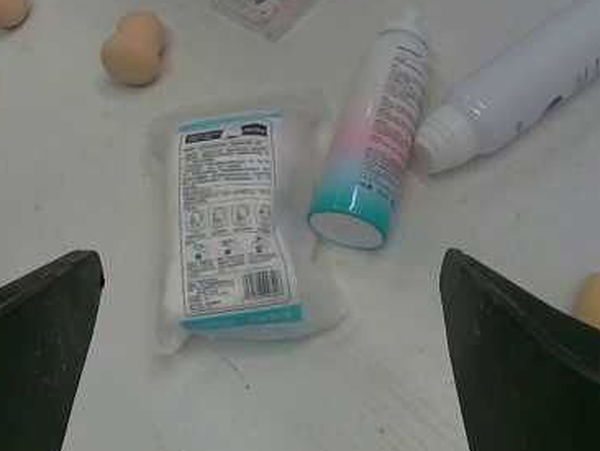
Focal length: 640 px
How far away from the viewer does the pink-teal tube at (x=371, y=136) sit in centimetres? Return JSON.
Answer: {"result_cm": 34.6}
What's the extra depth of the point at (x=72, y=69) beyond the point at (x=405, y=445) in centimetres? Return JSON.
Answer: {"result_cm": 14.3}
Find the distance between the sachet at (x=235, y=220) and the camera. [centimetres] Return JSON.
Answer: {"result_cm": 33.5}
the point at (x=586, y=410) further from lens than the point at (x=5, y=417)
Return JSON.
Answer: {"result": false}
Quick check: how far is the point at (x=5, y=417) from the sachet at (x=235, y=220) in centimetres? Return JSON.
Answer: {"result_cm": 23.4}
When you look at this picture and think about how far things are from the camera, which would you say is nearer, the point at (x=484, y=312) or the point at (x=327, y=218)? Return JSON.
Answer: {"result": "point at (x=484, y=312)"}
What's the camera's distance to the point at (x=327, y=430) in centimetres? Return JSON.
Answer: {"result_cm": 32.6}
